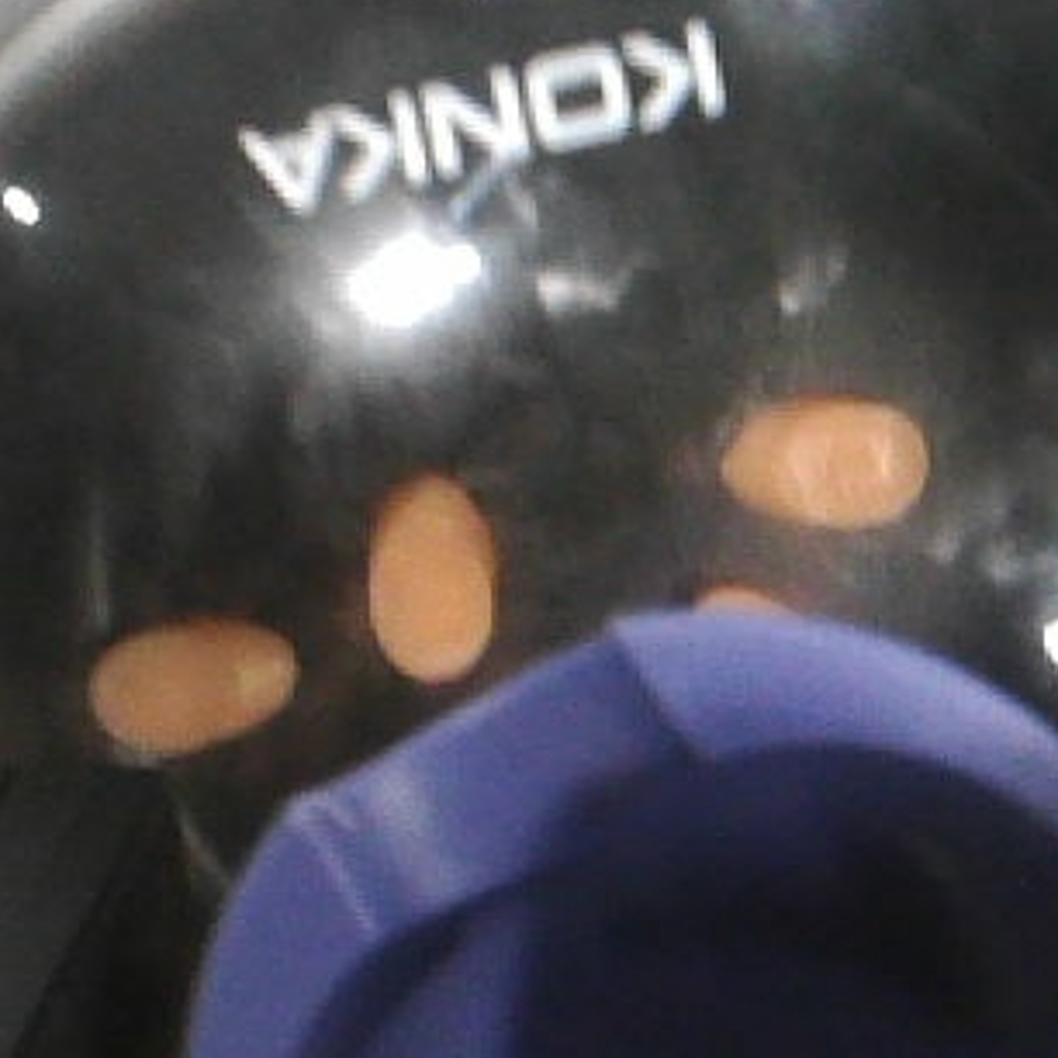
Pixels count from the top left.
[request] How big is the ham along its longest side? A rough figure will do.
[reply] The estimated length of the ham is 1 in.
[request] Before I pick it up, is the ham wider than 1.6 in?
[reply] no
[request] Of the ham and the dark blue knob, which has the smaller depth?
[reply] Of the two, the ham and the dark blue knob, the one nearest the camera is the dark blue knob.
